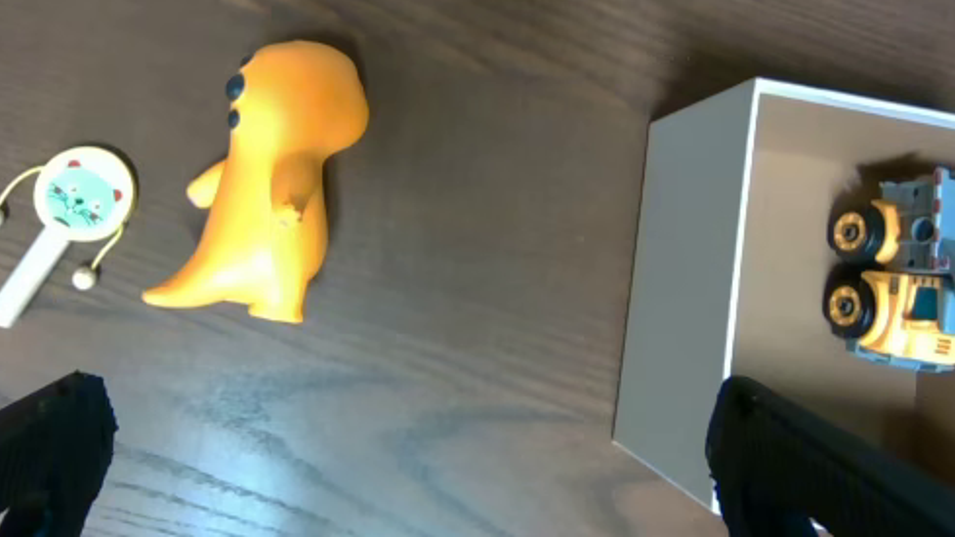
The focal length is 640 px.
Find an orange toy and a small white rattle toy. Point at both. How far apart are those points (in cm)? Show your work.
Orange toy: at (299, 116), depth ≈ 29.7 cm
Small white rattle toy: at (86, 184), depth ≈ 33.6 cm
Gap in the image plane ≈ 12.4 cm
Depth gap = 33.6 - 29.7 = 3.9 cm
Distance = √(gap in the image plane² + depth gap²) = √(12.4² + 3.9²) = 13.0 cm
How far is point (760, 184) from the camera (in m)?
0.376
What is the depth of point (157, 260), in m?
0.342
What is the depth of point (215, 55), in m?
0.357
